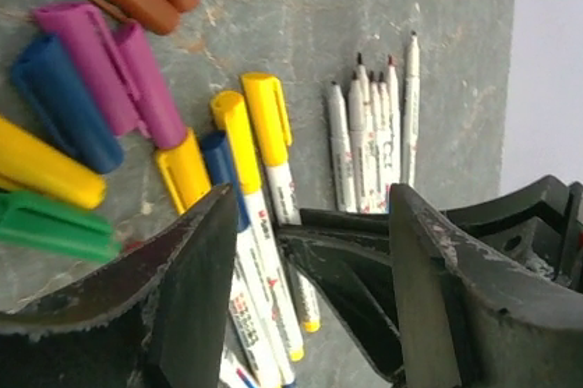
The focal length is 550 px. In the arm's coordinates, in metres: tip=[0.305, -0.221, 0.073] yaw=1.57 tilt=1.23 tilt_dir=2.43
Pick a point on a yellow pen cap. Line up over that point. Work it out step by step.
Yellow pen cap: at (2, 155)
Where the gripper would land: (141, 174)
Offset right in the image ~ -0.052 m
Offset up in the image ~ 0.014 m
Image right, in the arm's axes = (cos(yaw), sin(yaw)) = (cos(1.57), sin(1.57)) = (0.001, 1.000)
Image up, in the arm's axes = (-sin(yaw), cos(yaw)) = (-1.000, 0.001)
Move = offset right * image right + offset up * image up = -0.052 * (0.001, 1.000) + 0.014 * (-1.000, 0.001) = (-0.014, -0.052) m
Target = tip + move = (0.305, -0.221) + (-0.014, -0.052) = (0.291, -0.273) m
Distance to move = sqrt((-0.014)**2 + (-0.052)**2) = 0.054 m
Lined up to begin with (within 0.02 m)? 0.054 >= 0.02, so no
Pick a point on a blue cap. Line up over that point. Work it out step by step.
Blue cap: at (46, 76)
Where the gripper would land: (141, 174)
Offset right in the image ~ -0.039 m
Offset up in the image ~ 0.032 m
Image right, in the arm's axes = (cos(yaw), sin(yaw)) = (cos(1.57), sin(1.57)) = (0.001, 1.000)
Image up, in the arm's axes = (-sin(yaw), cos(yaw)) = (-1.000, 0.001)
Move = offset right * image right + offset up * image up = -0.039 * (0.001, 1.000) + 0.032 * (-1.000, 0.001) = (-0.032, -0.039) m
Target = tip + move = (0.305, -0.221) + (-0.032, -0.039) = (0.273, -0.260) m
Distance to move = sqrt((-0.032)**2 + (-0.039)**2) = 0.050 m
Lined up to begin with (within 0.02 m)? 0.050 >= 0.02, so no
